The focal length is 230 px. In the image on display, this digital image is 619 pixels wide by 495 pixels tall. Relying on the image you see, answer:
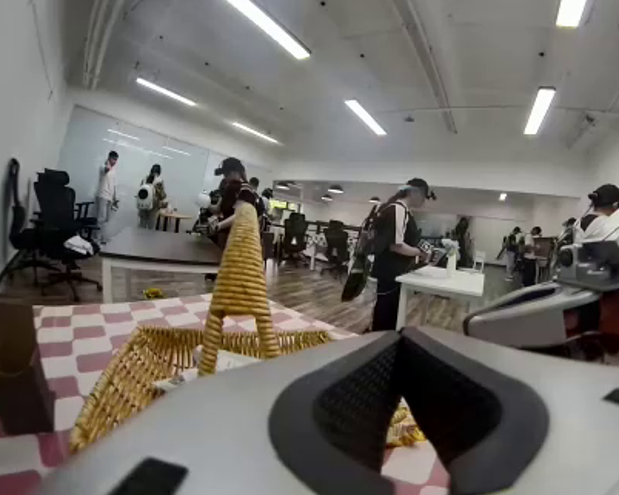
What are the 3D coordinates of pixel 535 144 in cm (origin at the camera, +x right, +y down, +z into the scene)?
(418.0, -193.5, 270.9)

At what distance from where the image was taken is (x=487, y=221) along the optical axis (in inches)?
149.79

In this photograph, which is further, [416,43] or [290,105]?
[290,105]

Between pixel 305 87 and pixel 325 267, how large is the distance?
361.8 centimetres

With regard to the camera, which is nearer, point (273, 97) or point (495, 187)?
point (495, 187)

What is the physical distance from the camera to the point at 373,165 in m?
4.864

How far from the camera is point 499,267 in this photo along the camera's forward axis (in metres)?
3.805

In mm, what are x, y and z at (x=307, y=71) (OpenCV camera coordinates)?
(-243, -3009, 3465)

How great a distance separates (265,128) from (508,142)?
226.95 inches

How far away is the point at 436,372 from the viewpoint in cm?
7.5

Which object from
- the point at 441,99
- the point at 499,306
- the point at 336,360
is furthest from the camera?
the point at 441,99

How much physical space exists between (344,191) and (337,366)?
571.4cm

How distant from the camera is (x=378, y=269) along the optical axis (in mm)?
1737

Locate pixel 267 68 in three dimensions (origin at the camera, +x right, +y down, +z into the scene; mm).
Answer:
(-988, -3127, 3620)

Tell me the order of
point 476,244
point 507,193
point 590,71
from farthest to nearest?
1. point 476,244
2. point 507,193
3. point 590,71

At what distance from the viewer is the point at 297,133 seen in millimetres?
5979

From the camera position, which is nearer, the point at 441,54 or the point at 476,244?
the point at 441,54

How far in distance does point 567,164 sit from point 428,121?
3034 mm

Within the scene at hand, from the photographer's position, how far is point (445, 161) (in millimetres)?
3909

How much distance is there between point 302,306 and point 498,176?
419.8cm

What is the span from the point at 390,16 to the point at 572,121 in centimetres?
346.1

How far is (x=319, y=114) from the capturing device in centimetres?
505.9

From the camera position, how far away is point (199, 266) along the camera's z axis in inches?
55.69
